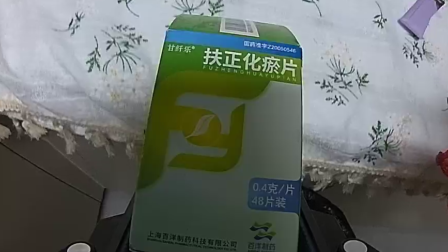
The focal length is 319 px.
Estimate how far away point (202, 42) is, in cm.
10.3
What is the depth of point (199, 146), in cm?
9.1
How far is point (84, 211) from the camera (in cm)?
70.5
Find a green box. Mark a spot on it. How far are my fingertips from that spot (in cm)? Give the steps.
Where the fingertips would meet: pixel (214, 197), depth ~ 13.1 cm
Green box: pixel (219, 137), depth ~ 9.2 cm
Forward = object depth - fingertip depth = 9.2 - 13.1 = -3.9 cm
Right of the fingertips ~ 0.2 cm
Down from the fingertips ~ -2.8 cm
Distance = sqrt(forward**2 + right**2 + down**2) = sqrt((-3.9)**2 + 0.2**2 + (-2.8)**2) = 4.8 cm
